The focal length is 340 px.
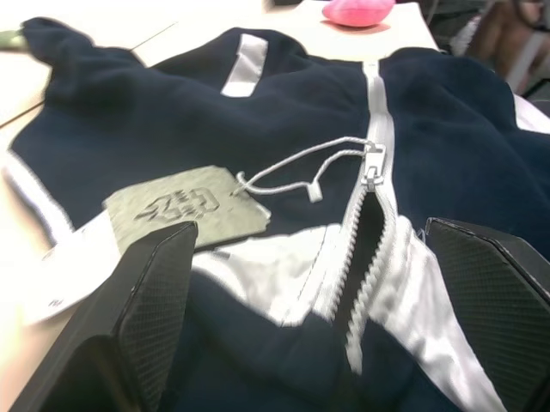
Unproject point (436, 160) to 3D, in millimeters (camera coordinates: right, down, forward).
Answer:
(92, -26, 190)

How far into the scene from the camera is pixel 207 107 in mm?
206

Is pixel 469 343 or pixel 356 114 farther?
pixel 356 114

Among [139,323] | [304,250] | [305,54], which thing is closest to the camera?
[139,323]

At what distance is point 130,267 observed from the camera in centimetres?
6.9

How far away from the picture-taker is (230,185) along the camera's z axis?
0.593 ft

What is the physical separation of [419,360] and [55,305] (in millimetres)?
146

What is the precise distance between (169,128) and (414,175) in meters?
0.15

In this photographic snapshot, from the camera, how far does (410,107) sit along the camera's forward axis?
0.23 metres

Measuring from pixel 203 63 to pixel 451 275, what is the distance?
26.0 centimetres

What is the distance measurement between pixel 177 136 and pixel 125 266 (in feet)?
0.49

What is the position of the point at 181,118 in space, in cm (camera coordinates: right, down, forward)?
(-5.7, -5.4, 20.7)

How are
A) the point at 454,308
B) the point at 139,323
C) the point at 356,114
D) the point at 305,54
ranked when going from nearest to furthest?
1. the point at 139,323
2. the point at 454,308
3. the point at 356,114
4. the point at 305,54

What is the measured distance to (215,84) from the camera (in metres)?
0.28

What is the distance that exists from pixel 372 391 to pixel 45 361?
0.319 feet

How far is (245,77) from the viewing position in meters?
0.28

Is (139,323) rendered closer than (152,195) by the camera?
Yes

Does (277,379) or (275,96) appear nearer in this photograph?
(277,379)

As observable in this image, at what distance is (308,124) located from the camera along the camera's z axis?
0.20 m

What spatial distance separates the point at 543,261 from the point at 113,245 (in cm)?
15.2

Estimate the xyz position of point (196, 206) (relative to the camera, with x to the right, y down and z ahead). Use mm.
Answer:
(-39, 0, 166)

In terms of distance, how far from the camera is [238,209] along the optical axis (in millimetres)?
169

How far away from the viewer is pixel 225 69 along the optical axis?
281 mm
